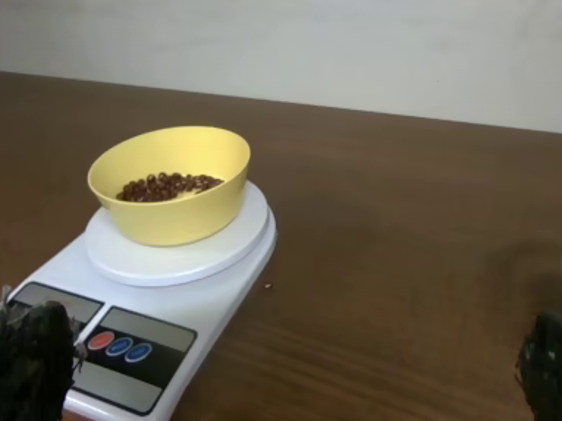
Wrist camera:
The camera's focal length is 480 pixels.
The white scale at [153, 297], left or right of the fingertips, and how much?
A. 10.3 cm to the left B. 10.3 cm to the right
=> A.
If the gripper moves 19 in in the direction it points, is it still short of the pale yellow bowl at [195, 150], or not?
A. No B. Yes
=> A.
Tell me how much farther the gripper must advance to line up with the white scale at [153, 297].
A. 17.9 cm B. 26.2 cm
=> A.
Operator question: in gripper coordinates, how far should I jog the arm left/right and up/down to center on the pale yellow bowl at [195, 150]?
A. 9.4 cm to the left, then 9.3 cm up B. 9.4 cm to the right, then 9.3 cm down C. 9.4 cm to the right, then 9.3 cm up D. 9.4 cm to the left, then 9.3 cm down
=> D.
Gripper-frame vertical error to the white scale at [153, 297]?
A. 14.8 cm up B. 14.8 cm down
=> B.
